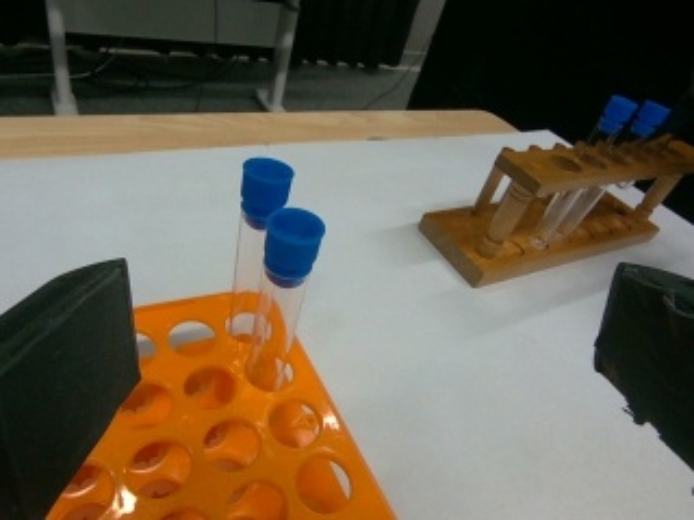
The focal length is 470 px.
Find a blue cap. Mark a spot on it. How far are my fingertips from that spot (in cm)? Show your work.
Where the fingertips would meet: at (361, 292), depth ≈ 11.4 cm
Blue cap: at (267, 172), depth ≈ 14.9 cm
Forward = object depth − fingertip depth = 14.9 − 11.4 = 3.5 cm
Right of the fingertips ≈ -2.6 cm
Down from the fingertips ≈ -3.6 cm
Straight-line distance = √(forward² + right² + down²) = √(3.5² + (-2.6)² + (-3.6)²) = 5.7 cm
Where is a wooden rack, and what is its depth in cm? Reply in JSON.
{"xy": [482, 232], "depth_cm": 34.8}
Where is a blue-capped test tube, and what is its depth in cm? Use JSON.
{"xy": [293, 224], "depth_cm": 13.6}
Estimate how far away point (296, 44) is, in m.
2.289
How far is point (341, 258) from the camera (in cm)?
31.2
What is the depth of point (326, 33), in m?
2.321
